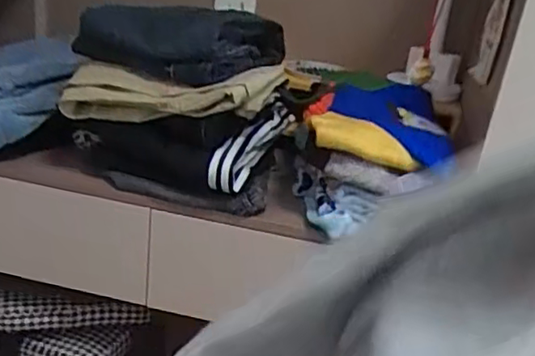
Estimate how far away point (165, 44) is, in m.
0.91
